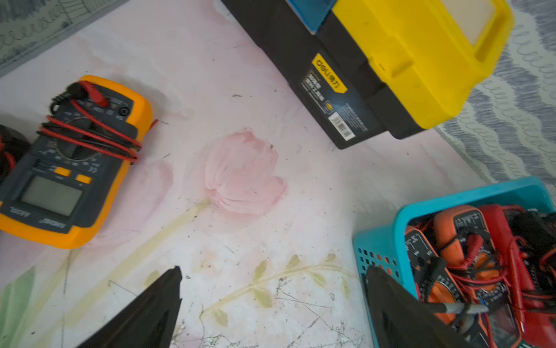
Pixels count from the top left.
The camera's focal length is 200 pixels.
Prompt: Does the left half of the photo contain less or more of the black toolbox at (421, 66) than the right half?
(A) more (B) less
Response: (B) less

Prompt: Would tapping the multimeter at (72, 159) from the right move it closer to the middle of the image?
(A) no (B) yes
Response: (A) no

